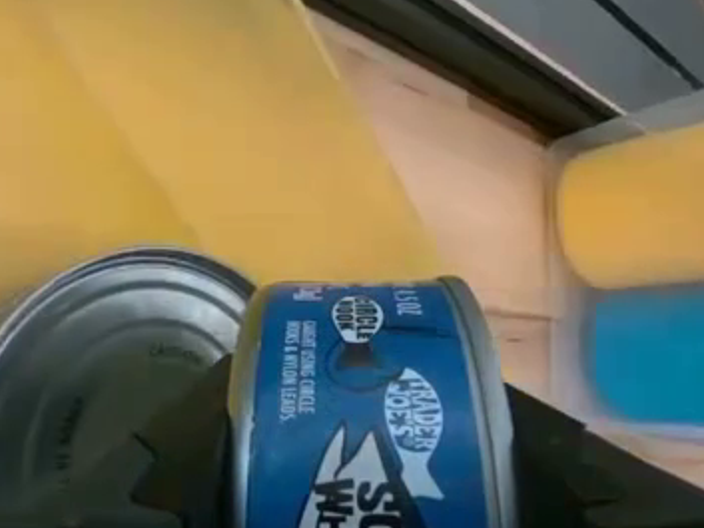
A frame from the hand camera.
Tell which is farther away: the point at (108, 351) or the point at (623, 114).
The point at (623, 114)
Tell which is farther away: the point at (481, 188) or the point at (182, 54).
The point at (481, 188)
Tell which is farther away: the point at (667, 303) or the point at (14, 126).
The point at (667, 303)
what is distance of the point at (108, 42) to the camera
16.8 cm
